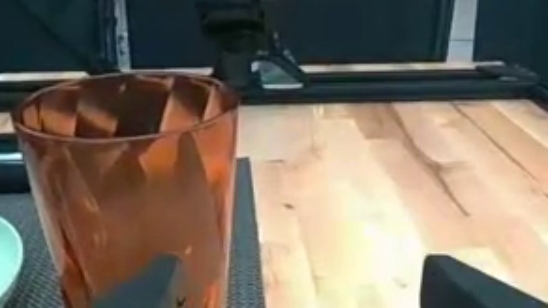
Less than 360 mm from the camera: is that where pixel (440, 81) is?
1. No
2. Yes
1.
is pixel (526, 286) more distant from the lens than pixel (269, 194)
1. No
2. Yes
1.
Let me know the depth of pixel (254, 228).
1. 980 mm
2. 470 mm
2.
